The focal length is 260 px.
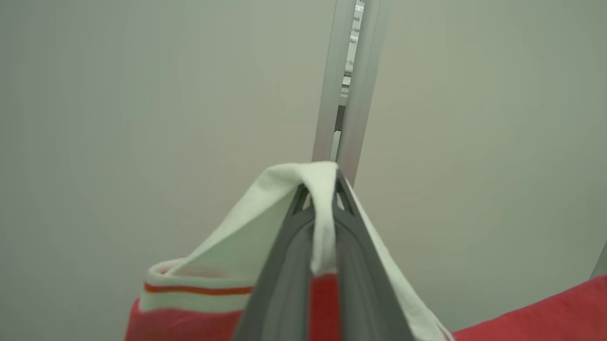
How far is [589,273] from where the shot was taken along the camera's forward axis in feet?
2.239

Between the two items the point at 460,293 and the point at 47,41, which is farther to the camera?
the point at 460,293

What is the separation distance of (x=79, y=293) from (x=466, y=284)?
2.364 ft

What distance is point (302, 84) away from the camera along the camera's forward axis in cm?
37.3

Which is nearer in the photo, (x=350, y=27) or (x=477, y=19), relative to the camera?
(x=350, y=27)

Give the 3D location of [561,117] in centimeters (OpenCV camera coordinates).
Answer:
(54.6, -11.2, 50.1)

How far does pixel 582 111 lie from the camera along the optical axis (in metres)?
0.505

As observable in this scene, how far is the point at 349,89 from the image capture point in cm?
38.5

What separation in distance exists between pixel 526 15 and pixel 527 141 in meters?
0.239

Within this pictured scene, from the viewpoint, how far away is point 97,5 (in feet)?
0.974

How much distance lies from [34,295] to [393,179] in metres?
0.576

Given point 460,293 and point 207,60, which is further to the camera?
point 460,293

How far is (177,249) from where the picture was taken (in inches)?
15.63

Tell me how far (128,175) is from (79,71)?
5.51 inches

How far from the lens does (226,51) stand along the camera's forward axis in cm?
34.0

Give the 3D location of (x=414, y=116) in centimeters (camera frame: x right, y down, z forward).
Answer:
(18.9, -9.2, 42.5)

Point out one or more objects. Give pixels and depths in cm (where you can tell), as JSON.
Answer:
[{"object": "garment", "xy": [198, 321]}, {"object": "pale wall", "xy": [134, 114], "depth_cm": 33.7}]

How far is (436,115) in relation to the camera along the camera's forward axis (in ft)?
1.424
